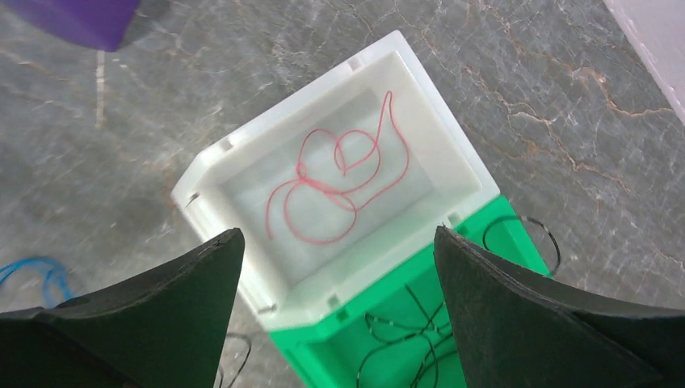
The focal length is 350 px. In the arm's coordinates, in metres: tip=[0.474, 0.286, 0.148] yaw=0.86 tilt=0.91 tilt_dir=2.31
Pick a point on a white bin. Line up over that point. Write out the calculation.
White bin: pixel (303, 276)
Spot straight below the gripper: (314, 218)
Offset right in the picture ≈ -0.010 m
Offset up in the picture ≈ -0.047 m
Picture right, in the arm's axes = (cos(yaw), sin(yaw)) = (cos(0.86), sin(0.86)) = (0.652, 0.758)
Picture up, in the arm's axes = (-sin(yaw), cos(yaw)) = (-0.758, 0.652)
Move = offset right × picture right + offset up × picture up = -0.010 × (0.652, 0.758) + (-0.047) × (-0.758, 0.652) = (0.029, -0.038) m
Goal = tip + move = (0.474, 0.286) + (0.029, -0.038) = (0.503, 0.248) m
Distance to move = √(0.029² + (-0.038)²) = 0.048 m
Lined up before the move (within 0.02 m)? 0.048 ≥ 0.02, so no
